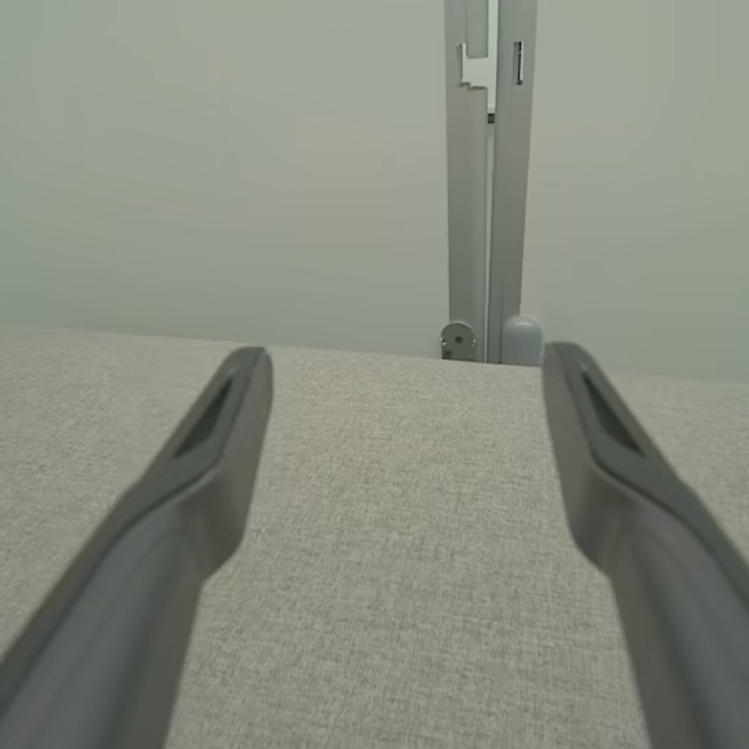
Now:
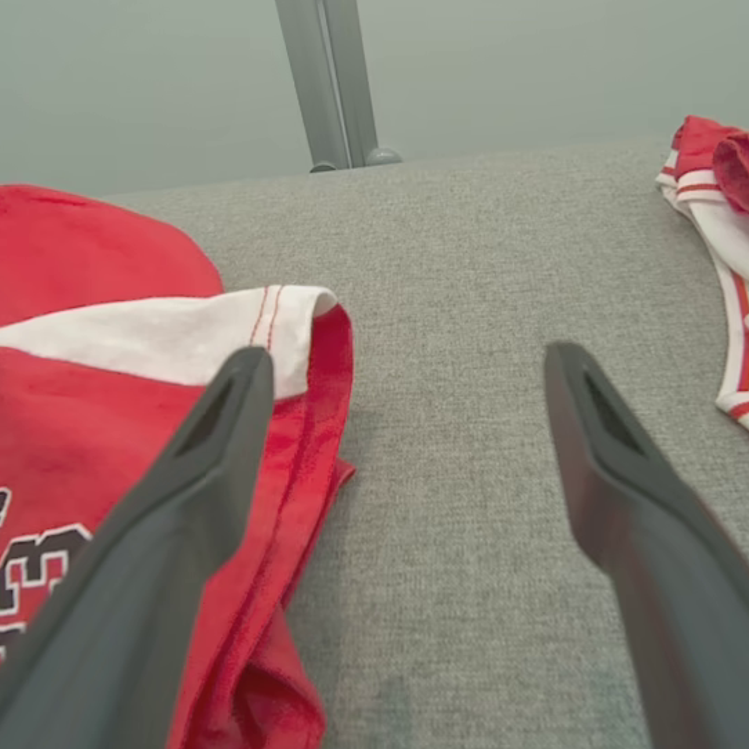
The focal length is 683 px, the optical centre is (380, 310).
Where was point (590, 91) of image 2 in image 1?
out of view
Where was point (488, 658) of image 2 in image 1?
out of view
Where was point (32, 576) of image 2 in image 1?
out of view
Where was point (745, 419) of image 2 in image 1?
out of view
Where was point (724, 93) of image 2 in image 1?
out of view
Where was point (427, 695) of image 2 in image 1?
out of view
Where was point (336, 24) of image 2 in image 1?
[501, 190]
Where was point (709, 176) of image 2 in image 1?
out of view
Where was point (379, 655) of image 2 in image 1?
out of view
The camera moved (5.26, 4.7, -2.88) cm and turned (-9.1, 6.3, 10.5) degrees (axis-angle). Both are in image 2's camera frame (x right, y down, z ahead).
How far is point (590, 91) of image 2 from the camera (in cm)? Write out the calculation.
Same point in image 1: out of view, so can't triangulate
Depth by eye ≈ 63.8 cm
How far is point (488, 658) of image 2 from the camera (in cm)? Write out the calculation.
Same point in image 1: out of view, so can't triangulate
Depth by eye ≈ 15.3 cm
